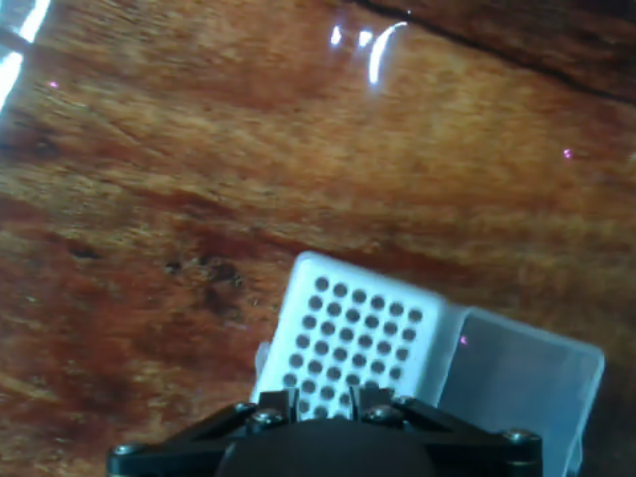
Prompt: What is the distance between the camera and the holder located at [351, 331]? Don't use digits.
Response: Thirty-one centimetres.

Prompt: For this image, determine the depth of the point at [141, 114]. Don't use digits.
Response: Thirty-eight centimetres.

Prompt: Camera-wise, the point at [541, 194] or the point at [304, 264], which is closer?
Response: The point at [304, 264].

Prompt: The point at [304, 264] to the holder located at [351, 331], how far? Don't use digits.
Response: Four centimetres.

